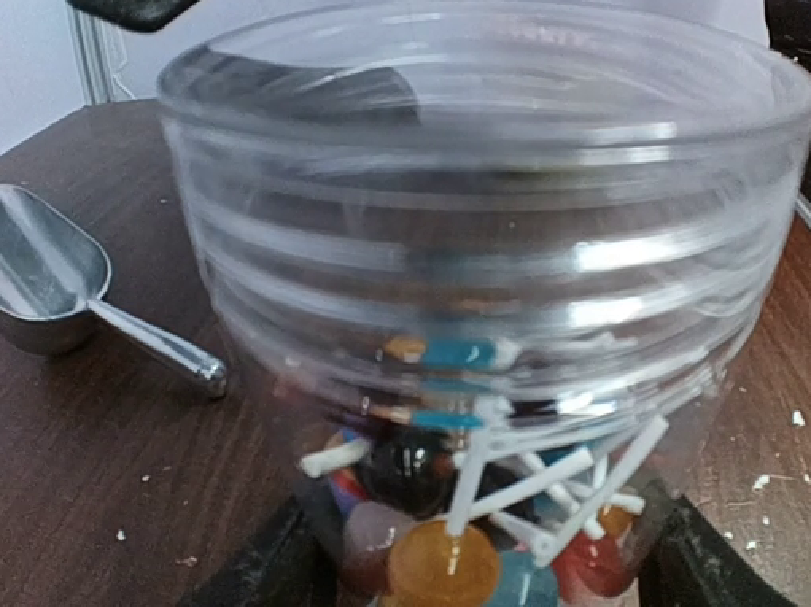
The scoop at column 42, row 272 is located 21.5 centimetres from the end effector's fingertips.
